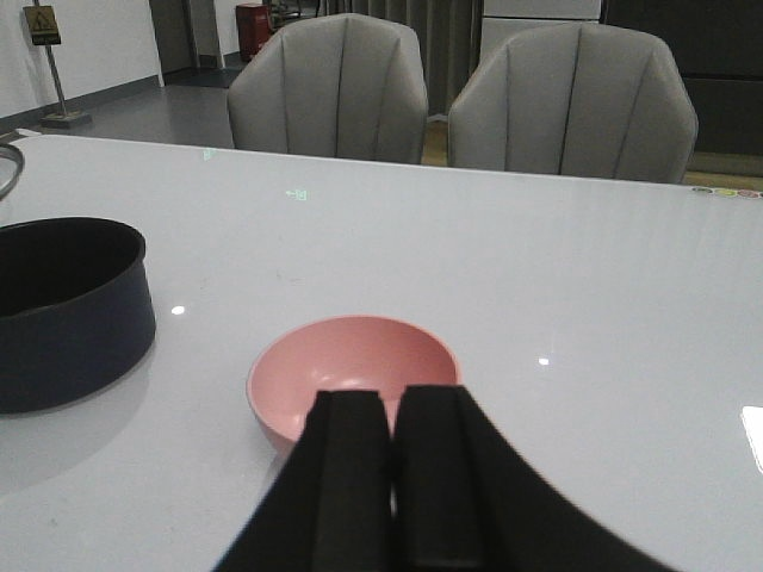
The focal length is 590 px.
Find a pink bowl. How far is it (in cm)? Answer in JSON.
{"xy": [348, 352], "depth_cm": 42.2}
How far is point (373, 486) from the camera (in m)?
0.087
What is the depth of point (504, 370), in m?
0.469
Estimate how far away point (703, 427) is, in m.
0.413
